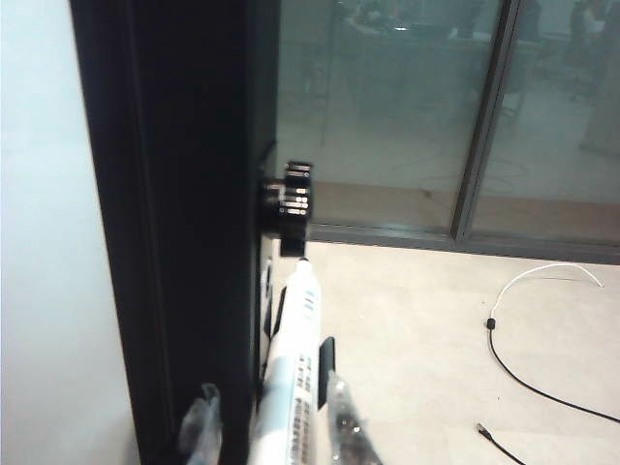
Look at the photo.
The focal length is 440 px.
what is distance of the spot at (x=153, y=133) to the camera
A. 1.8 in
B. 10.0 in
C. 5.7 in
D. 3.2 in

D. 3.2 in

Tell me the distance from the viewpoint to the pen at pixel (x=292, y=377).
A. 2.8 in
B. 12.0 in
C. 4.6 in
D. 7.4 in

C. 4.6 in

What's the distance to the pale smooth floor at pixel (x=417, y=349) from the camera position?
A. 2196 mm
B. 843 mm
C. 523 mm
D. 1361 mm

D. 1361 mm

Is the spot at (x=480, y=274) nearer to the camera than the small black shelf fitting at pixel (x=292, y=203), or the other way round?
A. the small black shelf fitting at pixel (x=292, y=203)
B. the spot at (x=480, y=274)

A. the small black shelf fitting at pixel (x=292, y=203)

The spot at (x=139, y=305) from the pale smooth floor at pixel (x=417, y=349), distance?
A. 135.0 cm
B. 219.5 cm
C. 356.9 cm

A. 135.0 cm

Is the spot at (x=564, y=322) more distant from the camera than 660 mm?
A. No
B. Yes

B. Yes

